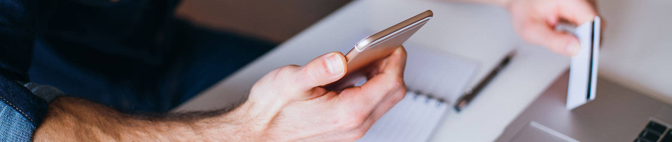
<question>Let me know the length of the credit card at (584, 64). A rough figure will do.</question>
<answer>roughly 9 centimetres</answer>
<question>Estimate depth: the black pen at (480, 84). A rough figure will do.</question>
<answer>roughly 52 centimetres</answer>
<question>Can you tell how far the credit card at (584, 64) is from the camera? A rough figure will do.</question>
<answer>roughly 43 centimetres</answer>
